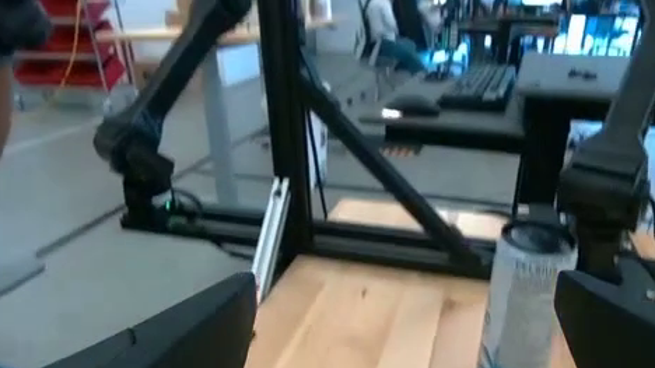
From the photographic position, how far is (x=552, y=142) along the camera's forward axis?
858 mm

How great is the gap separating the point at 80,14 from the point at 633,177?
14.220 ft

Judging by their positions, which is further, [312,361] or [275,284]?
[275,284]

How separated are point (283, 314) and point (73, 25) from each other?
4370 millimetres

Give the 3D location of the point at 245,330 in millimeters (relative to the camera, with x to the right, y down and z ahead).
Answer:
(-17, 32, 99)

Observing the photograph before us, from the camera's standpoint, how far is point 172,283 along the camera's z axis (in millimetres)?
1901

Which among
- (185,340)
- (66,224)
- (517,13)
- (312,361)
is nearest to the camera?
(185,340)

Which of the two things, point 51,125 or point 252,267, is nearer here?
point 252,267

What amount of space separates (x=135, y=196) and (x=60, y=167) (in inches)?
117.83

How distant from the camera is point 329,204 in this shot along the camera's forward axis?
733mm

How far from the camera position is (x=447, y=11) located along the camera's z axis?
3.69 meters

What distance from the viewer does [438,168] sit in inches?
115.39

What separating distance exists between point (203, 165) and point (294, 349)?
2894 mm

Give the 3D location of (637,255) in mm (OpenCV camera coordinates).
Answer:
(374, 86, 513)

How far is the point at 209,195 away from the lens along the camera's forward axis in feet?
8.91

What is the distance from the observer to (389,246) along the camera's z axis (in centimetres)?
58.6

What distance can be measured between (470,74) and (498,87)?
168 millimetres

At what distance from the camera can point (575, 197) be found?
0.46 m

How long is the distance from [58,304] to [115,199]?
0.99m

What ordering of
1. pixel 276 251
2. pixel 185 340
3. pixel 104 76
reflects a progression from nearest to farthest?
pixel 185 340, pixel 276 251, pixel 104 76

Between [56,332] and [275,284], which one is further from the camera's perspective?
[56,332]

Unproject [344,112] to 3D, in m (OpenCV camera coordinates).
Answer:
(0.021, -0.080, 0.525)

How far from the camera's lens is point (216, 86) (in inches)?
92.70
